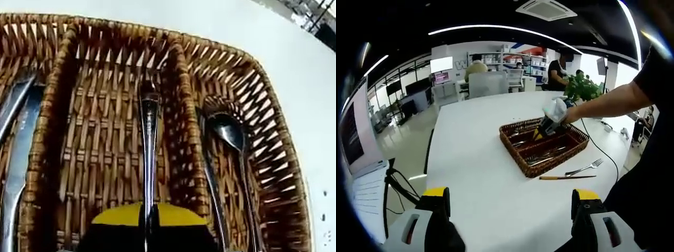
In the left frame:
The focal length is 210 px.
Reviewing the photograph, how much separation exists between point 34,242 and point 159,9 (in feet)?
0.970

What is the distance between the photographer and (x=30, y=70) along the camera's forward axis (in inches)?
5.60

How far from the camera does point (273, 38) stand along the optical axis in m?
0.346

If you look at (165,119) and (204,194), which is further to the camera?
(165,119)

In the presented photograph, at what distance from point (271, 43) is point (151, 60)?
11.22 inches

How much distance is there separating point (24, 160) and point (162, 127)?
103mm

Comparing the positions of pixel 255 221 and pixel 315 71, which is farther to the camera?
pixel 315 71

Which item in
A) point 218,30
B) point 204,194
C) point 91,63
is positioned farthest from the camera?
point 218,30

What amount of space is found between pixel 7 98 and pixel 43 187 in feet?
0.295

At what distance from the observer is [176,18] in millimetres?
258

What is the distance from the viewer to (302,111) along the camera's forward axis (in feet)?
0.854

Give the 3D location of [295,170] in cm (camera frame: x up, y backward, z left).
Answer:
(-3.4, -12.9, -9.5)

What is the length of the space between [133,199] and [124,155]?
0.105 feet

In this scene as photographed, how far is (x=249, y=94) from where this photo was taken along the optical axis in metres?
0.185

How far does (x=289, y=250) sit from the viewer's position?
11.6 cm

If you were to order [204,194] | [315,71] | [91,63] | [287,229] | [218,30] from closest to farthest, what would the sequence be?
[204,194] < [287,229] < [91,63] < [218,30] < [315,71]

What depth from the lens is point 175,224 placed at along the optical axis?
0.089 meters

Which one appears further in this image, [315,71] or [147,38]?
[315,71]

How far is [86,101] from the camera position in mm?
149

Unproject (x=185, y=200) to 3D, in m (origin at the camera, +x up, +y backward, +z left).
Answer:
(-0.044, -0.116, -0.011)

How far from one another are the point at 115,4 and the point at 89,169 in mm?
223

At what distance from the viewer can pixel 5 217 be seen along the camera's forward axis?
0.089 meters

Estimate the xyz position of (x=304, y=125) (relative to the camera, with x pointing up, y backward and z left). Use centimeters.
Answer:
(-0.3, -24.5, -19.4)
